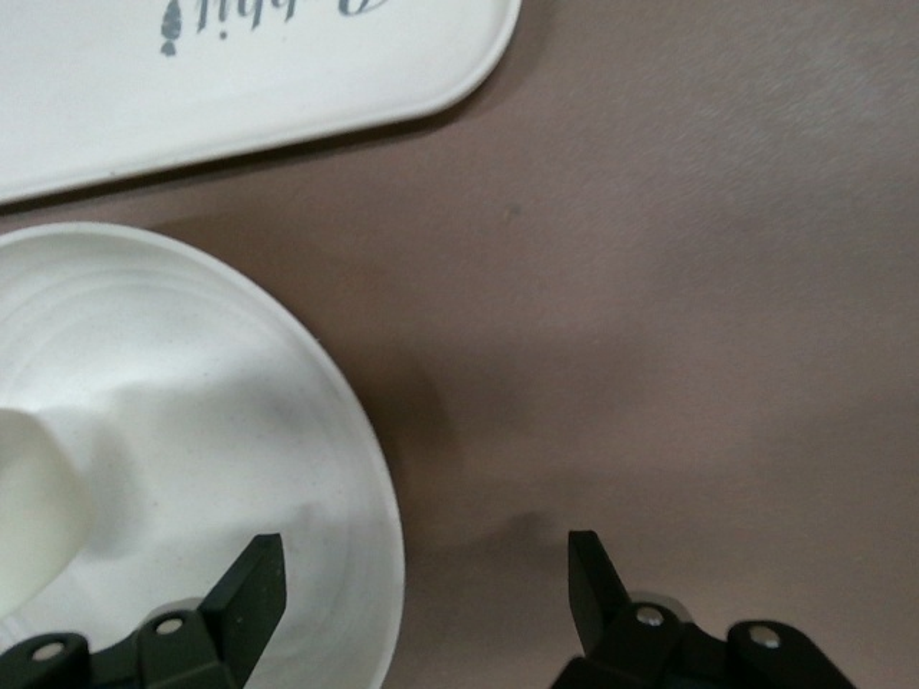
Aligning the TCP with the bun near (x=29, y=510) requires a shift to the left.
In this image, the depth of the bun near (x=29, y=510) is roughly 7 inches.
